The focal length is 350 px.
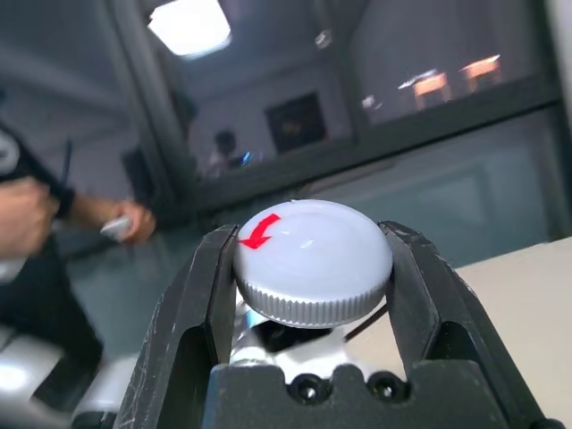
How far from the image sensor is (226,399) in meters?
0.063

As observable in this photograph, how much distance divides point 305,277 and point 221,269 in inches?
1.08

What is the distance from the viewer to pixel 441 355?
9.2 cm

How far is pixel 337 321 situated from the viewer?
0.111 metres

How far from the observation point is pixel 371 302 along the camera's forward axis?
0.114 m

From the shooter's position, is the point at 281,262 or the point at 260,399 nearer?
the point at 260,399

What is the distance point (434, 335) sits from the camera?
0.090m

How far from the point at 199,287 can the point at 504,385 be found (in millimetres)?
76

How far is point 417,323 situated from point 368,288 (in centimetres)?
1.8

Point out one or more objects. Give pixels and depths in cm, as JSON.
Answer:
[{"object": "cap", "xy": [313, 264], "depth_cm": 12.0}]

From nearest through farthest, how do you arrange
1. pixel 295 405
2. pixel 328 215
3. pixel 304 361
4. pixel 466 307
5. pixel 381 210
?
pixel 295 405
pixel 466 307
pixel 328 215
pixel 304 361
pixel 381 210

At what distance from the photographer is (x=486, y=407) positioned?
0.064 metres

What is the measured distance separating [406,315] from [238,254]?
5.9 cm

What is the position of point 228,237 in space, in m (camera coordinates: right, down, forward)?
(-0.019, 0.008, 0.125)

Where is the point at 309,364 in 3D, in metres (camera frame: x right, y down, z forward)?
(0.019, 0.097, 0.229)

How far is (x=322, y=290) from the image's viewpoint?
11.1 centimetres

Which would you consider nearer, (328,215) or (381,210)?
(328,215)

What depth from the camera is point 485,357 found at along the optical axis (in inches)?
3.06
